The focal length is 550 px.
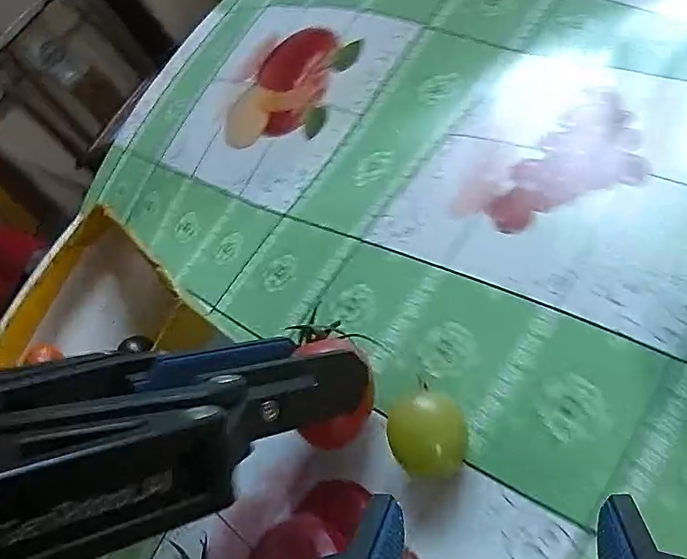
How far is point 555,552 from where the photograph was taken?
129mm

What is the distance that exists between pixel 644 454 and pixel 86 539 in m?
0.139

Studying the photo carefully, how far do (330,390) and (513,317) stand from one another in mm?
69

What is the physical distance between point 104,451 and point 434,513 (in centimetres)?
11.0

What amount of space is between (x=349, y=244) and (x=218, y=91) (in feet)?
0.620

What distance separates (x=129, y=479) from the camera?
0.080 m

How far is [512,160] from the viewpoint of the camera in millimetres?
221

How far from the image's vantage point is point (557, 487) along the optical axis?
139 millimetres

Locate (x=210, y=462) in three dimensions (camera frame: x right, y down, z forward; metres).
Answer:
(-0.025, 0.031, 0.091)

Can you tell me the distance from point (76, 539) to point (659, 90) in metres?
0.258

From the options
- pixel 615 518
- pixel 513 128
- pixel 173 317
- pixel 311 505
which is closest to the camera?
pixel 615 518

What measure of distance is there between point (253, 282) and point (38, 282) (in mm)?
181

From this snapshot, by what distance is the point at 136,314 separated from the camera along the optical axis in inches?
11.76

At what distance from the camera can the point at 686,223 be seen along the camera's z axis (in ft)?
0.535

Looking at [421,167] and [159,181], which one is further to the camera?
[159,181]

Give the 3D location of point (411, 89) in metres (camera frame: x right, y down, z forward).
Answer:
(0.032, -0.103, 0.284)

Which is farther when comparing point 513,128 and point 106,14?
point 106,14

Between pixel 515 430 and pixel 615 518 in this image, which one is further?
pixel 515 430

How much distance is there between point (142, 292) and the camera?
0.307 meters

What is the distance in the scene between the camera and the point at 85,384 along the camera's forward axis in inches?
6.07

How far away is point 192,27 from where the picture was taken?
1.784 m

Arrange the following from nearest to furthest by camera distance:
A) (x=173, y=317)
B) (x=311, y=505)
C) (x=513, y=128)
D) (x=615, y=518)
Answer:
(x=615, y=518) < (x=311, y=505) < (x=173, y=317) < (x=513, y=128)

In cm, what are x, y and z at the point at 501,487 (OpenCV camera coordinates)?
(4.5, 6.1, 14.7)
